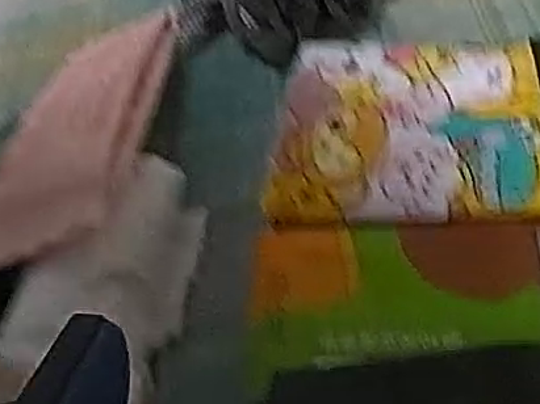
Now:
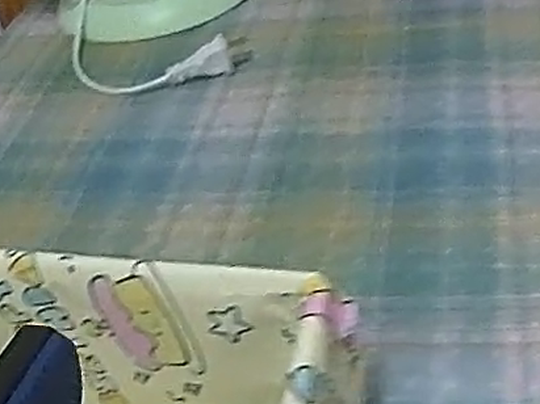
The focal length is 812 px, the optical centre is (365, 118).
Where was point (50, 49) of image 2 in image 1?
out of view
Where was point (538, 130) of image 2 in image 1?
out of view
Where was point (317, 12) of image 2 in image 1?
out of view
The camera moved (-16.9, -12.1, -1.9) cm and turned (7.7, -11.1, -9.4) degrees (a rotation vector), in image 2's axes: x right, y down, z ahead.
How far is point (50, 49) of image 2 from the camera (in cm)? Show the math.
In image 1: out of view, so can't triangulate
Depth by eye ≈ 57.9 cm
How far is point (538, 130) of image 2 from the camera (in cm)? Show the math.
In image 1: out of view, so can't triangulate
Depth by eye ≈ 43.5 cm
